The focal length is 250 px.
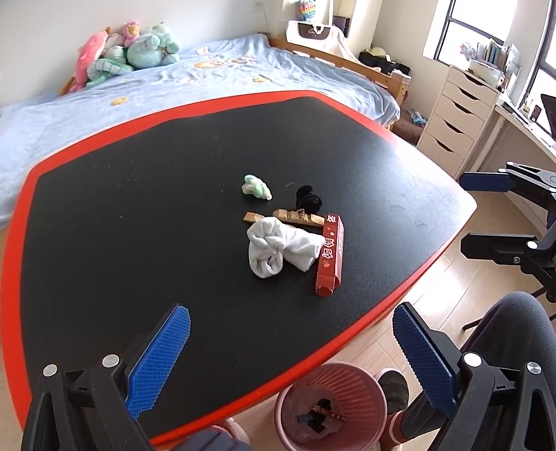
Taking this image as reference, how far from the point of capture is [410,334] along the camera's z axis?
8.5 cm

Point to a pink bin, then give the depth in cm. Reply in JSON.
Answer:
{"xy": [331, 409], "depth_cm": 48.9}

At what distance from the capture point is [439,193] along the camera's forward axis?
1.159ft

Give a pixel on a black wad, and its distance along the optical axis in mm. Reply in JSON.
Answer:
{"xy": [309, 200], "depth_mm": 270}

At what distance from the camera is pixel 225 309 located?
0.201 meters

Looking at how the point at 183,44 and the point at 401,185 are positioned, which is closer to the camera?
the point at 401,185

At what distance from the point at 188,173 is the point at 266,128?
0.173 metres

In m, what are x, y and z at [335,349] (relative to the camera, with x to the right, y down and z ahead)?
(0.046, 0.102, 0.186)

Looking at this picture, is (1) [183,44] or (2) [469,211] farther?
(1) [183,44]

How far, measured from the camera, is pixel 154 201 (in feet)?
0.909

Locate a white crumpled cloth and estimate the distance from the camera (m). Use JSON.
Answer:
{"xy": [278, 247], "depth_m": 0.209}

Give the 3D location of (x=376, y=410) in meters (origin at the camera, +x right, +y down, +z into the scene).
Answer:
(0.184, 0.351, 0.358)

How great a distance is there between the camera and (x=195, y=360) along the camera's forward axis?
0.168 meters

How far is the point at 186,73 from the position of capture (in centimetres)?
89.2

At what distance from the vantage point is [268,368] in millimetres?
171

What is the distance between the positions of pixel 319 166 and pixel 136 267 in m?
0.270

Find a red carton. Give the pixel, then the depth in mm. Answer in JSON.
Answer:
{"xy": [330, 261], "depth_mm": 226}

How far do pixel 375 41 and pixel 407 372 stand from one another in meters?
2.461

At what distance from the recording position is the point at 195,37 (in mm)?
1194

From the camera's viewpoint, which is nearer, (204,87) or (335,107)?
(335,107)

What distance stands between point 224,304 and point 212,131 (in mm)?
304

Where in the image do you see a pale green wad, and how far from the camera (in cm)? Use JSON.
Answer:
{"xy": [256, 187], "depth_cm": 28.3}
